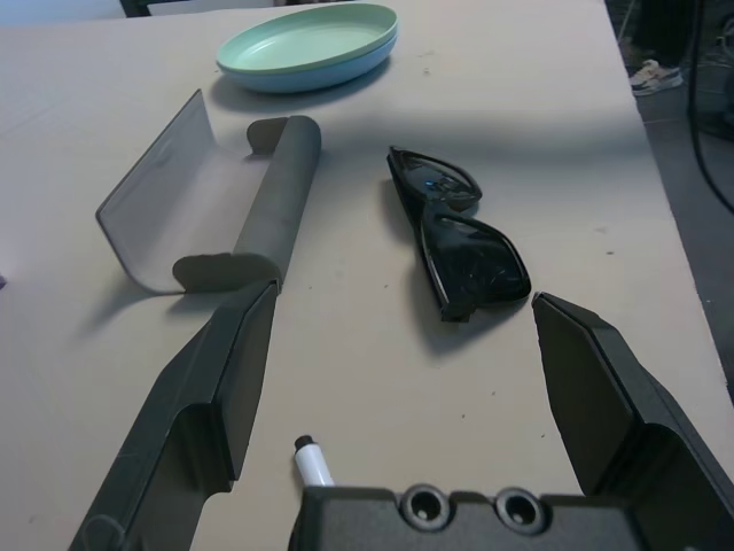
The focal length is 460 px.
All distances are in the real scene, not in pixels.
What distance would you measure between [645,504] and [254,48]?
1.761 ft

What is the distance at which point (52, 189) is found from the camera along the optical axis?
348 millimetres

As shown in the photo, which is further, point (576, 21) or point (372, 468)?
point (576, 21)

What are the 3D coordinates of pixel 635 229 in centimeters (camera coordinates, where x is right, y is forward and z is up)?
(14.3, 23.6, 2.5)

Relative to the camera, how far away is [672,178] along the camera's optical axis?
4.222 ft

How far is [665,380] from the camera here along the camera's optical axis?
17.4cm

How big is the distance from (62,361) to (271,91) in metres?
0.30

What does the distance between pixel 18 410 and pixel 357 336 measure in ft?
0.52

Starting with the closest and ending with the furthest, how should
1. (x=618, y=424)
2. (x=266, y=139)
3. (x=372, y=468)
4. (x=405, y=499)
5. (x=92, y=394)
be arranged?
(x=405, y=499) → (x=618, y=424) → (x=372, y=468) → (x=92, y=394) → (x=266, y=139)

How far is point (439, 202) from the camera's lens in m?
0.24

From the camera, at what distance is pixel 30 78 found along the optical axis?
22.11 inches

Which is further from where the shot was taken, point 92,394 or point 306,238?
point 306,238

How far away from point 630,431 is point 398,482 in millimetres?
100

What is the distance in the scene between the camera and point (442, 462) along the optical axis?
0.16m

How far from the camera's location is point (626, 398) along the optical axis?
8.1cm

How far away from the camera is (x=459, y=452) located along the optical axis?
165mm

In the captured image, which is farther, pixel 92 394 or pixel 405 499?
pixel 92 394

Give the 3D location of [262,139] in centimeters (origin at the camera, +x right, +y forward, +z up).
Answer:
(-7.6, 33.7, 10.3)

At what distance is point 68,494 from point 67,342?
8.5 cm

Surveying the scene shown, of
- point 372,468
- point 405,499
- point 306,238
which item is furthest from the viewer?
point 306,238

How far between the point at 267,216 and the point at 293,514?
0.483ft

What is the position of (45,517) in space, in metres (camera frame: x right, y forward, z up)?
(-0.119, 0.167, -0.090)

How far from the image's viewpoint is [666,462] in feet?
0.25
